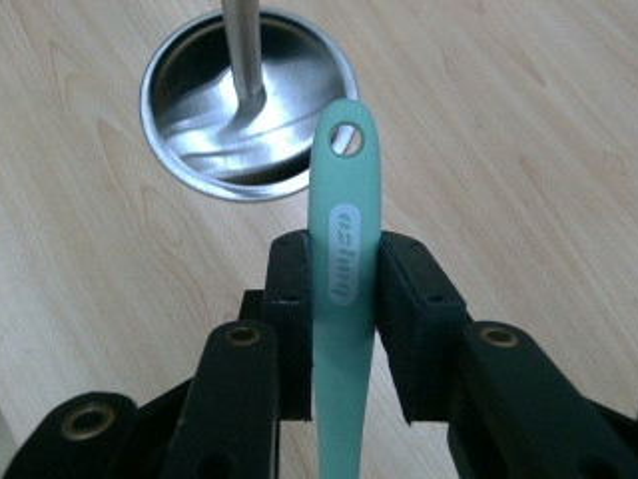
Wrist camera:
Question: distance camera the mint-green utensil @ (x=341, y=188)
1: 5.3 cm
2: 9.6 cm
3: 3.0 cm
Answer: 2

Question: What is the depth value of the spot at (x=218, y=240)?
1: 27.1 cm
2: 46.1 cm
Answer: 1

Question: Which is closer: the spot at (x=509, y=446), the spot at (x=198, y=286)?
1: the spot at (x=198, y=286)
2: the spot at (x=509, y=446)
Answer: 2

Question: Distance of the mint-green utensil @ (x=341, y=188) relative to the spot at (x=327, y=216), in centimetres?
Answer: 0.7 cm.

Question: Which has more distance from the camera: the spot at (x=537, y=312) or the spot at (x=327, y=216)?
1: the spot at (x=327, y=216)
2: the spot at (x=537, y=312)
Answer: 2

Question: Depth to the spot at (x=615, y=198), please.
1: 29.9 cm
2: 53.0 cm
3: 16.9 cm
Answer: 1

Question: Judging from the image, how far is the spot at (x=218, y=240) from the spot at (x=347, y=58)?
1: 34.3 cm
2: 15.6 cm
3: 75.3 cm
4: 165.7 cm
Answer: 2

